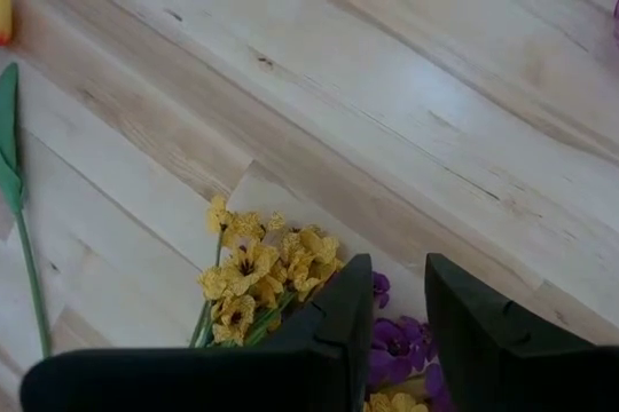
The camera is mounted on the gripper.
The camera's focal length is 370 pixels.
my fingertips and the green leaf seen at 6,86: how far apart? Answer: 358mm
How far left or right of the fingertips is the orange tulip? Answer: left by 280mm
What is the depth gap between the gripper fingertips and the orange tulip, along the approach direction only? Answer: 208mm
